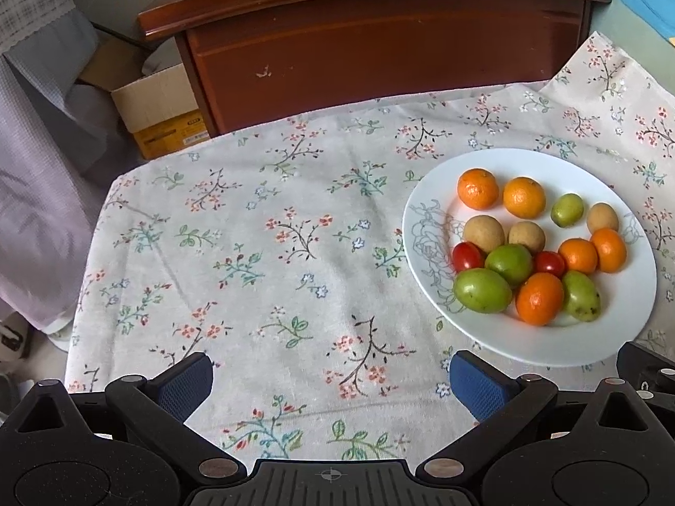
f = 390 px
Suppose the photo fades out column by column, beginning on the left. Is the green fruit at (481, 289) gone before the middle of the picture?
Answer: No.
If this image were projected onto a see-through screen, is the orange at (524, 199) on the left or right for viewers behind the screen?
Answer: Left.
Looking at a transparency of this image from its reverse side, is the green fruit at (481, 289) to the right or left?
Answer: Left.
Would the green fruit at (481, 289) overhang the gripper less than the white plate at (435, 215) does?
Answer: Yes.
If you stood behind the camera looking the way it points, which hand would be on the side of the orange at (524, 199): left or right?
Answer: Right.
